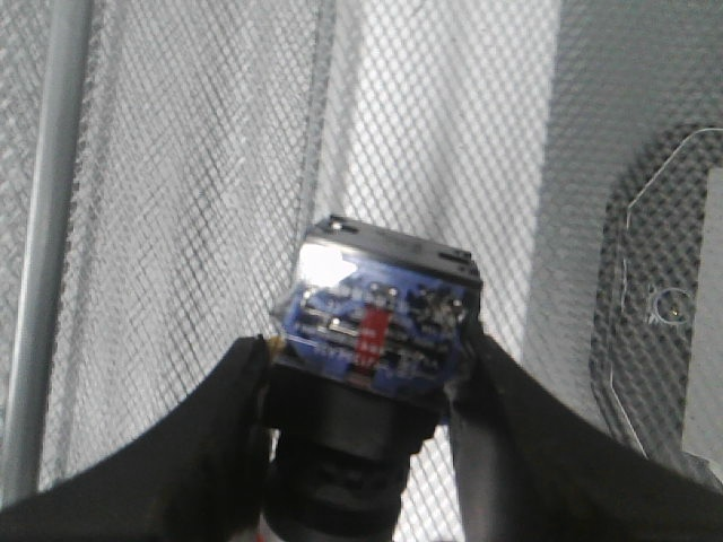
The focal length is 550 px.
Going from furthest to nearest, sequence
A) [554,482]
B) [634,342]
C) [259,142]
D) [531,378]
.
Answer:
[259,142], [634,342], [531,378], [554,482]

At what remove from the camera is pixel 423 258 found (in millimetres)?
114

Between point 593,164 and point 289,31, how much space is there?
15.2cm

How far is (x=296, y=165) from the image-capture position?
0.260 meters

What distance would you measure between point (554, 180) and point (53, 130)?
19.7 cm

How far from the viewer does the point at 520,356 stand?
243 millimetres

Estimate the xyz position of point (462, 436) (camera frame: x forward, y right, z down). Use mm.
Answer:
(105, 19, 36)

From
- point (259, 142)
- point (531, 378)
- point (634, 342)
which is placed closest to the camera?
point (531, 378)

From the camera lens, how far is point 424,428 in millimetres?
110

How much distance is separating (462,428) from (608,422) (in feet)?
0.533

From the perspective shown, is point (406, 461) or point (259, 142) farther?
point (259, 142)

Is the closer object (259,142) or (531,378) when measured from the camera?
(531,378)

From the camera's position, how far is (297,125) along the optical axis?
0.261m

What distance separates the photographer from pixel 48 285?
0.126 m

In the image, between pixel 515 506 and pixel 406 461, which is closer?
pixel 515 506

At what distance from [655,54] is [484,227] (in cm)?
10.2

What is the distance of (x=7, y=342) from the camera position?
277 millimetres

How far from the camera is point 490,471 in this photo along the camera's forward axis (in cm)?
8.8

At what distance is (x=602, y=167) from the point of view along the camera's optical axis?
0.786 ft

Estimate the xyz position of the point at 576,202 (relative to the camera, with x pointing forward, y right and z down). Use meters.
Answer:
(0.241, 0.093, -0.019)

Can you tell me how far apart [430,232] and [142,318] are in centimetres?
14.5

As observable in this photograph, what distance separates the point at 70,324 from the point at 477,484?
0.243 metres

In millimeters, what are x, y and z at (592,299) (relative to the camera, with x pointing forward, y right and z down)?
(238, 98, 23)
